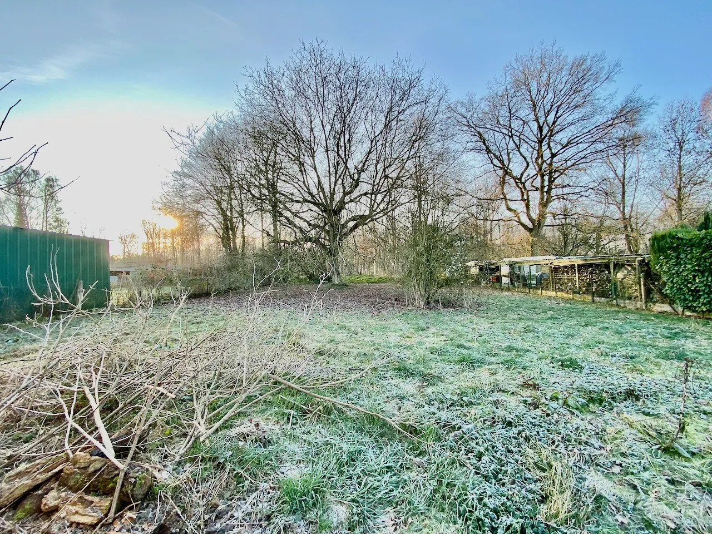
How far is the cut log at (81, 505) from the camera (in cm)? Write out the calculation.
Edge pixels: (41, 501), (107, 512)
Actual size ≈ 32.0 cm
Apparent size = √((107 - 41)² + (512 - 501)²) = 67 px
Focal length ≈ 300 px
Distance from the camera = focal length · actual size / apparent size = 300 · 32.0 / 67 = 143.3 cm
